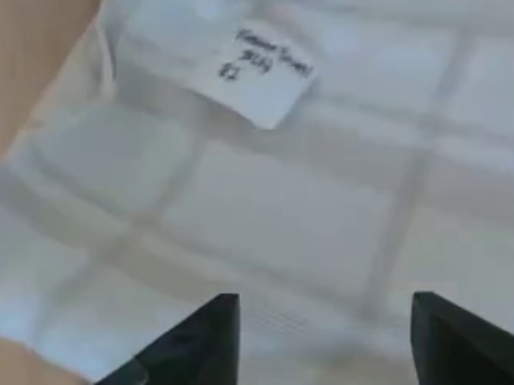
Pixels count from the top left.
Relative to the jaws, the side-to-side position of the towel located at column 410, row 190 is 3.8 centimeters to the right.
